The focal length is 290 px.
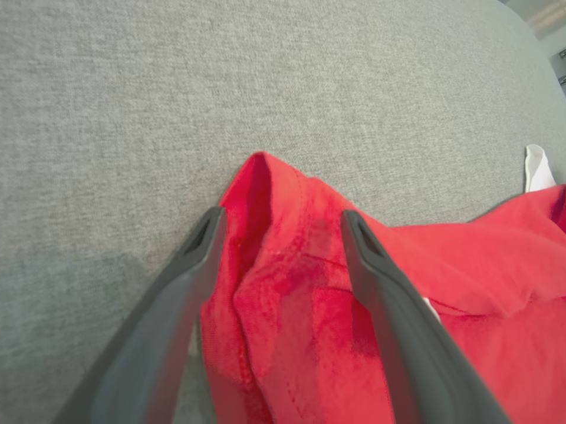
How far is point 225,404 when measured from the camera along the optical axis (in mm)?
95

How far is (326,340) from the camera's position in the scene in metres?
0.115

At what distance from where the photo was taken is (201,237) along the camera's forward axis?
8.9cm

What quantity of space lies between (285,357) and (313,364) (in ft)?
0.042

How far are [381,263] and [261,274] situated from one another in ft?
0.144

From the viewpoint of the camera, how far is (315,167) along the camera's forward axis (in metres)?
0.131

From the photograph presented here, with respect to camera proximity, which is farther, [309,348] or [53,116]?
[309,348]

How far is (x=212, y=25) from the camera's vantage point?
120 mm

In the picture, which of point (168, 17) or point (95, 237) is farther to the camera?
point (168, 17)

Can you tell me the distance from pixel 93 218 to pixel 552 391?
264 millimetres

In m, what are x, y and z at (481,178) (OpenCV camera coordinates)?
(0.138, -0.023, 0.201)

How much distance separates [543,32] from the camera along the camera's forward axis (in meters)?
1.664

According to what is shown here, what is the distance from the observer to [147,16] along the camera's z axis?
106 millimetres

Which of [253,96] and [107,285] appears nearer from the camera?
[107,285]

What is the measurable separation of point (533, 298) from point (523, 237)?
3.9 centimetres

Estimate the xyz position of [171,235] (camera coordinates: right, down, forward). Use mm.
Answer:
(-37, 8, 96)

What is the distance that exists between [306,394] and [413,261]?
0.072 metres

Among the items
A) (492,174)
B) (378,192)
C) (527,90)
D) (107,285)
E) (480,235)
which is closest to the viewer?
(107,285)

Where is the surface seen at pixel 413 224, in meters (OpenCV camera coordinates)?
(0.069, 0.006, 0.155)

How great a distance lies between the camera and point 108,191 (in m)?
0.089

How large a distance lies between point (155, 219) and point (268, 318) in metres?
0.053

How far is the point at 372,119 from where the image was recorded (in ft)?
0.514

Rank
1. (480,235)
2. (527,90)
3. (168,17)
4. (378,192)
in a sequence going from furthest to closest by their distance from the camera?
(527,90) → (480,235) → (378,192) → (168,17)
